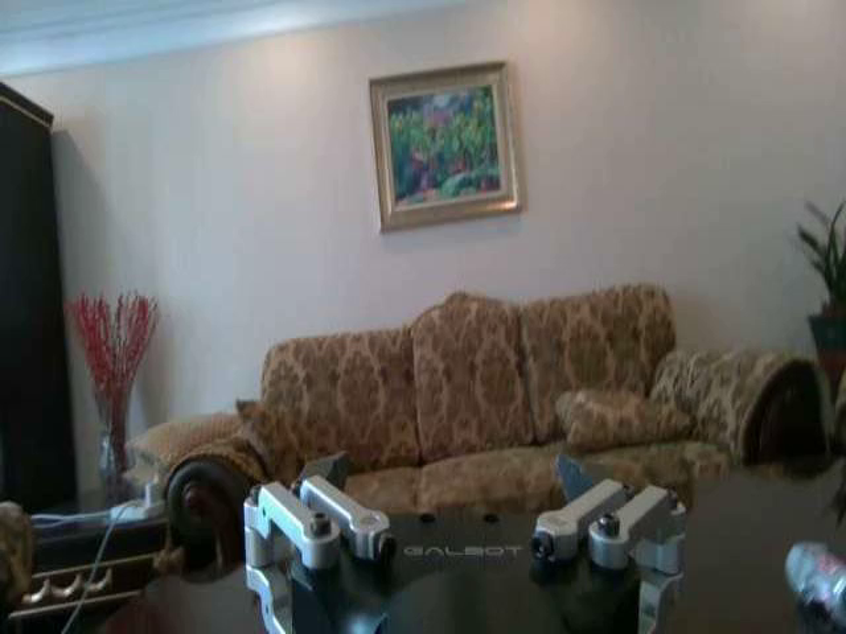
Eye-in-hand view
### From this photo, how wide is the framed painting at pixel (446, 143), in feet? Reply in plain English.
Best guess: 2.6 feet.

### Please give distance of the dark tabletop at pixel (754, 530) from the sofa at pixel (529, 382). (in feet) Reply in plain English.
~4.1 feet

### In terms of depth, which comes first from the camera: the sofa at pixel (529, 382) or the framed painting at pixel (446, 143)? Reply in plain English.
The sofa, I think.

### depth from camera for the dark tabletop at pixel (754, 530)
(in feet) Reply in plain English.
Looks like 2.5 feet.

